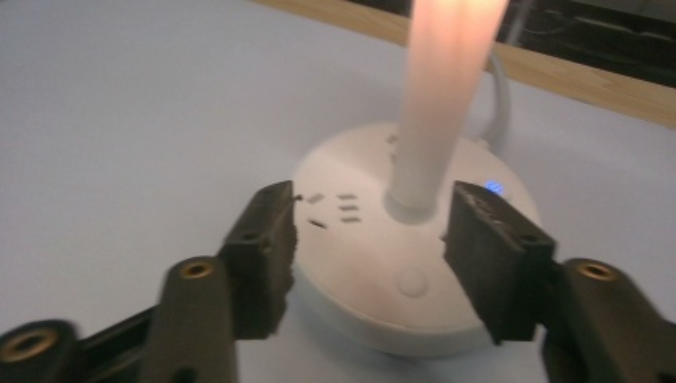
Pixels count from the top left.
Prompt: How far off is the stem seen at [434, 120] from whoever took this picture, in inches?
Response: 4.4in

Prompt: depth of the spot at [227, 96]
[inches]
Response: 10.1in

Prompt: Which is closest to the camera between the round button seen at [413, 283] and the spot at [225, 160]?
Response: the round button seen at [413, 283]

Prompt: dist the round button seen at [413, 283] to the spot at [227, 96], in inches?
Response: 7.7in

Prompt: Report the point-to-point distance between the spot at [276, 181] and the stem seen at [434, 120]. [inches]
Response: 4.6in

